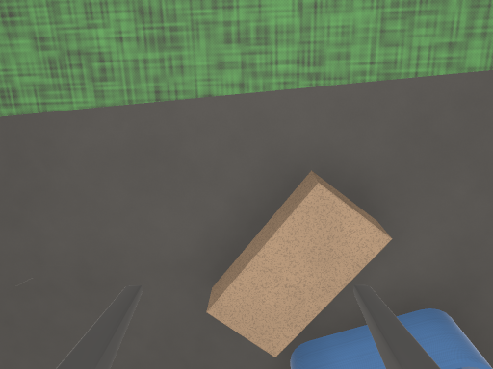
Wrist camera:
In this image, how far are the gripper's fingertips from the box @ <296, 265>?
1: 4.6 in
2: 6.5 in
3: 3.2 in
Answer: 3: 3.2 in
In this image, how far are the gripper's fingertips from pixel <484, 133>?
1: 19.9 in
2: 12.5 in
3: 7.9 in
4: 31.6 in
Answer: 3: 7.9 in
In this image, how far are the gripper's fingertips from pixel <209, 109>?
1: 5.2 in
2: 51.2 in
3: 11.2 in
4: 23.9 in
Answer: 1: 5.2 in
